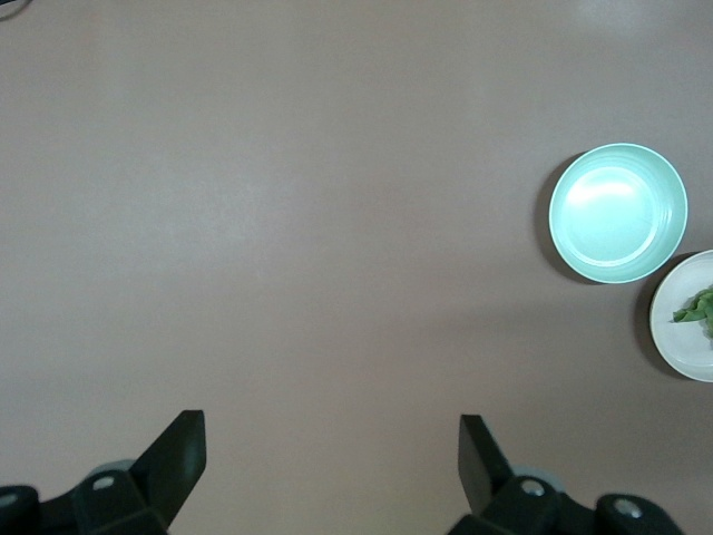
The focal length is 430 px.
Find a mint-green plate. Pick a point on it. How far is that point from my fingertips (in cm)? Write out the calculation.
Where the fingertips would meet: at (332, 435), depth ≈ 16.4 cm
Mint-green plate: at (617, 205), depth ≈ 62.5 cm
Ahead = object depth - fingertip depth = 62.5 - 16.4 = 46.1 cm
Right of the fingertips ≈ 38.6 cm
Down from the fingertips ≈ -16.0 cm
Distance = √(ahead² + right² + down²) = √(46.1² + 38.6² + (-16.0)²) = 62.2 cm
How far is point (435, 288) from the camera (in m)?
0.645
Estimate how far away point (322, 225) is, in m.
0.635
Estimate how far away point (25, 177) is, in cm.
62.9
